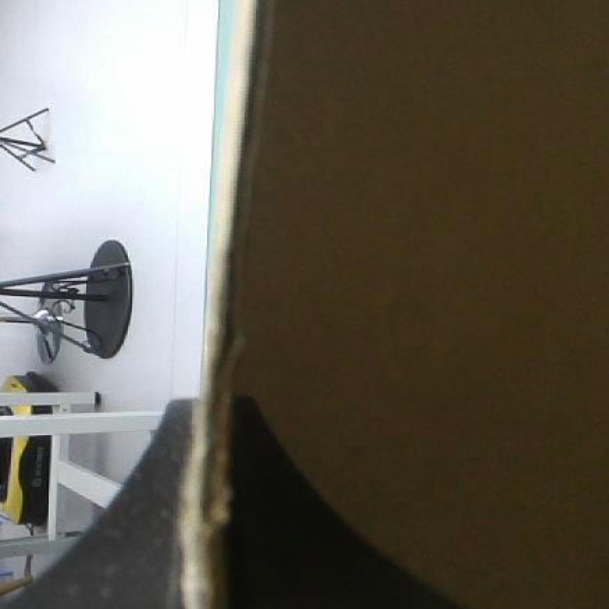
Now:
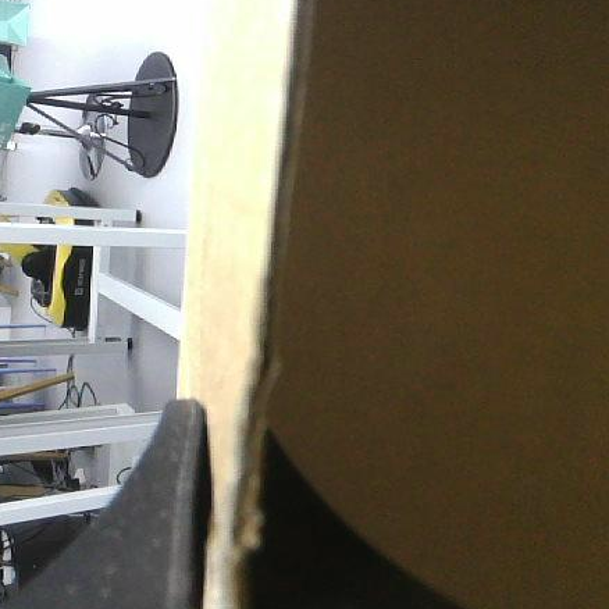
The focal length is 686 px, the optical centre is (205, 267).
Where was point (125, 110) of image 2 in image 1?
[82, 295]
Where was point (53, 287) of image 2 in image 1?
[9, 479]
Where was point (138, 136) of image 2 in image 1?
[95, 319]
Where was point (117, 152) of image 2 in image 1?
[74, 335]
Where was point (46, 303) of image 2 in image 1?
[2, 498]
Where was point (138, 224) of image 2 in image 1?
[97, 407]
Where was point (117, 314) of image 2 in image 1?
[78, 506]
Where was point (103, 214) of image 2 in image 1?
[61, 399]
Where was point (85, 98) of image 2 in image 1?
[41, 286]
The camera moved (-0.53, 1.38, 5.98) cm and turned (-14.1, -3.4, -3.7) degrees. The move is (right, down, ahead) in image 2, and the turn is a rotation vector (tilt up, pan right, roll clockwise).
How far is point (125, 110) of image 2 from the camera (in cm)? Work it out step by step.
Match in image 1: (82, 295)
Lens distortion: small
With the camera's turn undone = (82, 295) rotated by (14.1, 3.4, 3.7) degrees = (126, 118)
Shift in y = 118 − 110 = 8 px, too small to triangulate
Depth ≈ 268.4 cm
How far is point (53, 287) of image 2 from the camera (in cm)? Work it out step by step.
Match in image 1: (9, 479)
Lens distortion: small
With the camera's turn undone = (9, 479) rotated by (14.1, 3.4, 3.7) degrees = (52, 291)
Shift in y = 291 − 287 = 4 px, too small to triangulate
Depth ≈ 309.5 cm
